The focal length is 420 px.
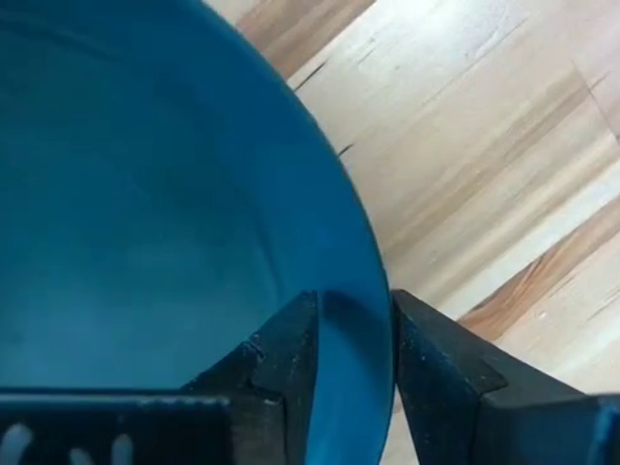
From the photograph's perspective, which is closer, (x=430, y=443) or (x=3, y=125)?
(x=430, y=443)

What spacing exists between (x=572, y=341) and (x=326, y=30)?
12.4 centimetres

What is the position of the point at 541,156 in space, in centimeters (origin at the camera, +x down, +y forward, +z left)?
(-2.1, 11.6, -6.6)

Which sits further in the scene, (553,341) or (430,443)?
(553,341)

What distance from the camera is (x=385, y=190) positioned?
116mm

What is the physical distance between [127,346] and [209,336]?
2.4cm

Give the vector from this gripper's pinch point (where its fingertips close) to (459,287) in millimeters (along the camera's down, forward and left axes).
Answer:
(-3, 17, -32)

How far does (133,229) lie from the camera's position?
112mm

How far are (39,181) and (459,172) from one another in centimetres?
11.1

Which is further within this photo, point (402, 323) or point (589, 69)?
point (589, 69)

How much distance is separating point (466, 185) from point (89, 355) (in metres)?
0.12

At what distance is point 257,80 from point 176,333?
0.240ft

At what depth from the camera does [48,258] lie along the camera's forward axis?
0.11 m

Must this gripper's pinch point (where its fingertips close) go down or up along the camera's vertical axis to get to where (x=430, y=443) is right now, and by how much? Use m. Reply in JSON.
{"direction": "down", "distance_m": 0.020}

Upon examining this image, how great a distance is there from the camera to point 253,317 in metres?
0.12

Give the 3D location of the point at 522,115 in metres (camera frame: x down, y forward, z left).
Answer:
(-0.032, 0.113, -0.058)

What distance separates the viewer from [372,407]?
0.367 feet

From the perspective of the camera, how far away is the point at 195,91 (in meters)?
0.10

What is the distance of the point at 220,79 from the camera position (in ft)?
0.32

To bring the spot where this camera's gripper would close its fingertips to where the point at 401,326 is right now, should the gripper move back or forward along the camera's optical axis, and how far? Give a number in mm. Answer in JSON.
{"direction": "back", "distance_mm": 19}

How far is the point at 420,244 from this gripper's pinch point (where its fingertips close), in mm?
28

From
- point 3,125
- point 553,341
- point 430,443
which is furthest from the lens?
point 553,341

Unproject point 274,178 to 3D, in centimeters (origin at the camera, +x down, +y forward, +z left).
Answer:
(-1.3, 10.6, 0.9)

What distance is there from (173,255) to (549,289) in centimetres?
11.4

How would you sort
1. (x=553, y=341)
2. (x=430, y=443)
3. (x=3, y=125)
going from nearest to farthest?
(x=430, y=443) → (x=3, y=125) → (x=553, y=341)

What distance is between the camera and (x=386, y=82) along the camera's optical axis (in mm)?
108

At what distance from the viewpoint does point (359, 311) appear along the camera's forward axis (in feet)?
0.35
